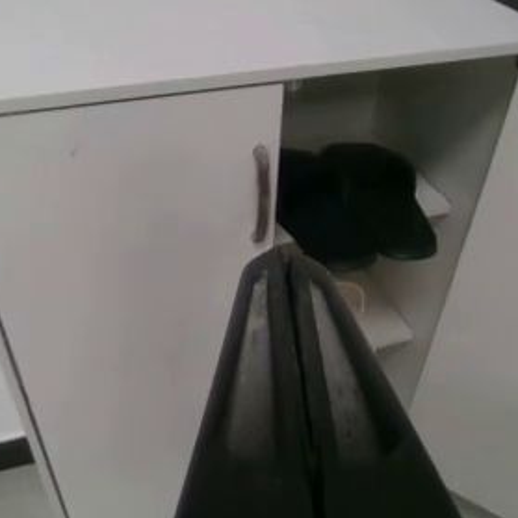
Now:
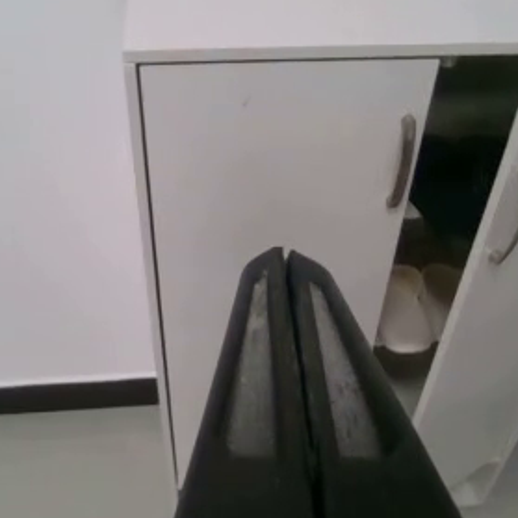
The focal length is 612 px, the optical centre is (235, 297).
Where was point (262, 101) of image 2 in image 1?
[92, 148]
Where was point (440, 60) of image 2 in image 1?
[285, 84]
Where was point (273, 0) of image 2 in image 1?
[96, 30]
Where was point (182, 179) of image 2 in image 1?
[15, 243]
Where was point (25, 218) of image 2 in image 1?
out of view
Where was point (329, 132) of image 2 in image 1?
[176, 173]
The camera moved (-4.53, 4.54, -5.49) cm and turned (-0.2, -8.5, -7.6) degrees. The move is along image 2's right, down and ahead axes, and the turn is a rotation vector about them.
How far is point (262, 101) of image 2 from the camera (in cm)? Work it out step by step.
Same point in image 1: (92, 148)
Lens distortion: small
Without the rotation = (92, 148) rotated by (0.2, 8.5, 7.6) degrees = (205, 138)
Parallax in x = 205 - 262 = -57 px
Pixels from centre = 205 - 235 = -30 px
Depth = (focal length × move right - pixels from centre × move ahead) / parallax = (612 × (-4.53) - (-30) × (-5.49)) / (-57) = (-2772.36 - 164.7) / (-57) = -2937.06 / (-57) = 51.5 cm
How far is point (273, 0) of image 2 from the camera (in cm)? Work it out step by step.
Same point in image 1: (96, 30)
Lens distortion: small
Without the rotation = (96, 30) rotated by (0.2, 8.5, 7.6) degrees = (224, 22)
Parallax in x = 224 - 273 = -49 px
Pixels from centre = 224 - 235 = -11 px
Depth = (focal length × move right - pixels from centre × move ahead) / parallax = (612 × (-4.53) - (-11) × (-5.49)) / (-49) = (-2772.36 - 60.39) / (-49) = -2832.75 / (-49) = 57.8 cm
